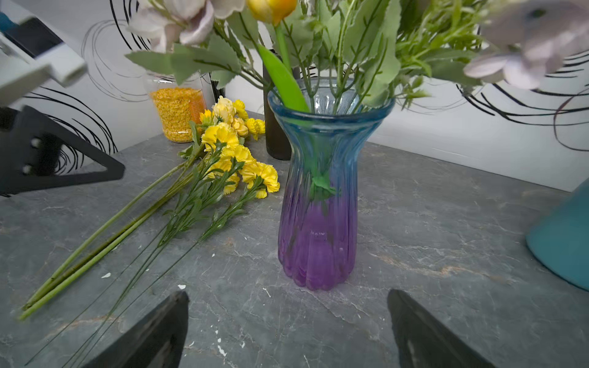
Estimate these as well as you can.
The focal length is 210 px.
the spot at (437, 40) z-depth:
0.116 m
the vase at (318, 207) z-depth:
0.200 m
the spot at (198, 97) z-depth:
0.561 m
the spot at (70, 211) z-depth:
0.396 m
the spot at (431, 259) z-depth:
0.297 m
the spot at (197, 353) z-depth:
0.223 m
